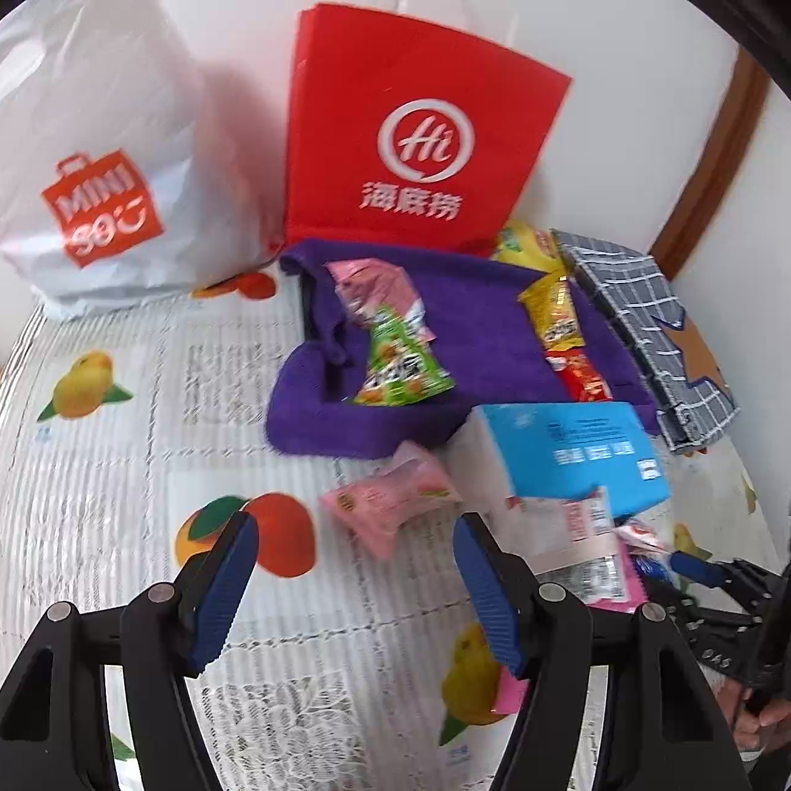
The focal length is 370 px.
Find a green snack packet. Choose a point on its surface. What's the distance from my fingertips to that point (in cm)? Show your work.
Where the fingertips would meet: at (356, 520), depth ≈ 13.1 cm
Green snack packet: at (404, 372), depth ≈ 23.4 cm
Forward = object depth - fingertip depth = 23.4 - 13.1 = 10.3 cm
Right of the fingertips ≈ 3.0 cm
Down from the fingertips ≈ -6.7 cm
Distance = √(forward² + right² + down²) = √(10.3² + 3.0² + (-6.7)²) = 12.6 cm
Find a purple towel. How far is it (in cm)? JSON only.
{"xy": [489, 347], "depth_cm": 32.8}
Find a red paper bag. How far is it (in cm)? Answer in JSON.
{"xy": [418, 127], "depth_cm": 24.1}
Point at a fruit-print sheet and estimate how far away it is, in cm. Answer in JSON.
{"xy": [354, 671], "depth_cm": 16.7}
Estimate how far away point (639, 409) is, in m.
0.277
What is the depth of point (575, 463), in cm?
19.4
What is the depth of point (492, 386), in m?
0.299
